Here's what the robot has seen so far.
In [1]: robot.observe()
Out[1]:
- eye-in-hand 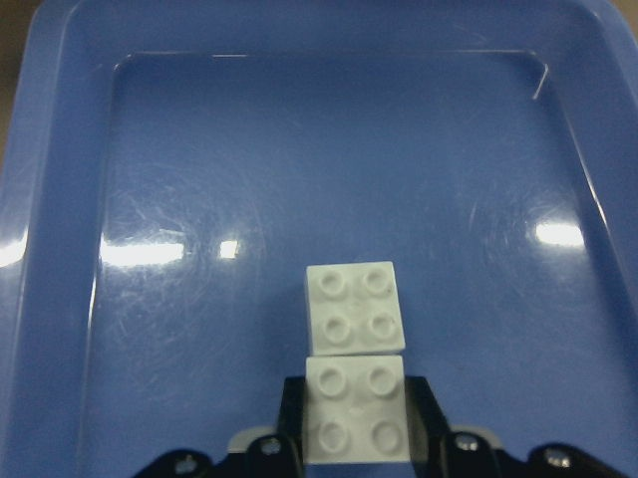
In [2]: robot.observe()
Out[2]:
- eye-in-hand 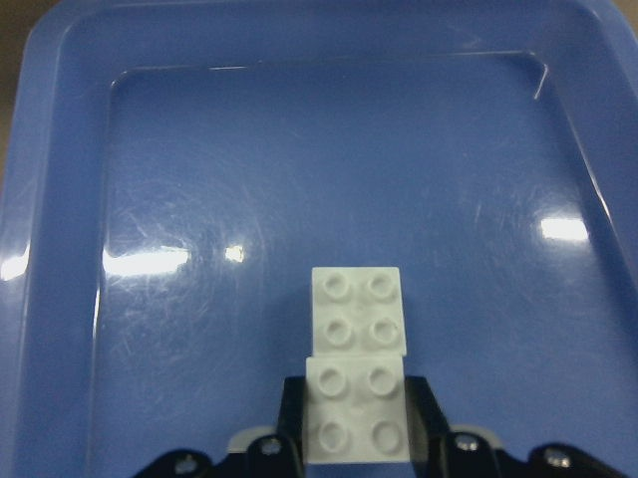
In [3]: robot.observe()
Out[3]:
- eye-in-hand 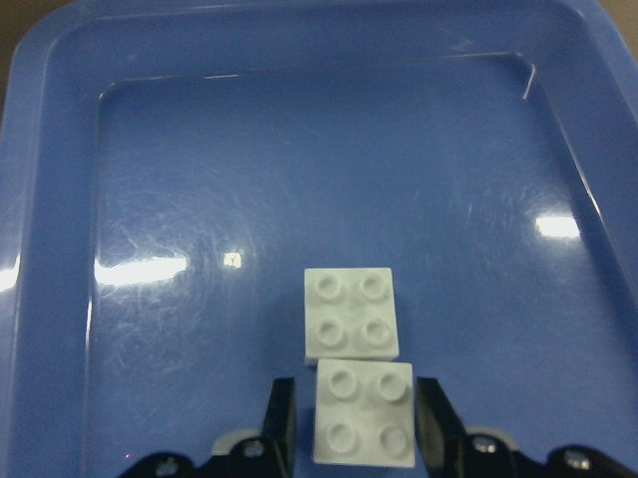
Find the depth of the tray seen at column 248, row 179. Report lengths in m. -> Approximately 0.206 meters.
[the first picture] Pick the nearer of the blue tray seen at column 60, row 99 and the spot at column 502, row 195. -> The blue tray seen at column 60, row 99.
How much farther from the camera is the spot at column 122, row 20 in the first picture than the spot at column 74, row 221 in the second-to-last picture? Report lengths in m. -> 0.030 meters.
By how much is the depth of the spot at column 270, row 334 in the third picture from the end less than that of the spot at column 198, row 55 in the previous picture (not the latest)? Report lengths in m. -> 0.044 meters.
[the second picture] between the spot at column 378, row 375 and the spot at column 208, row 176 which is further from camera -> The spot at column 208, row 176.
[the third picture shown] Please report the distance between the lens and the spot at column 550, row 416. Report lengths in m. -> Approximately 0.173 meters.
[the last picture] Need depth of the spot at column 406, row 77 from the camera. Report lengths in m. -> Approximately 0.235 meters.
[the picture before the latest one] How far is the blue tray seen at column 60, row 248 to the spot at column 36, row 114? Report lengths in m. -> Approximately 0.055 meters.
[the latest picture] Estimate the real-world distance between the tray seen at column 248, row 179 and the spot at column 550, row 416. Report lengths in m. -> Approximately 0.154 meters.
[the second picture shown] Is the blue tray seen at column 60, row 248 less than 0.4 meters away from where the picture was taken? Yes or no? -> Yes.
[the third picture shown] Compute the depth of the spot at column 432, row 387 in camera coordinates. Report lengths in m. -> Approximately 0.148 meters.
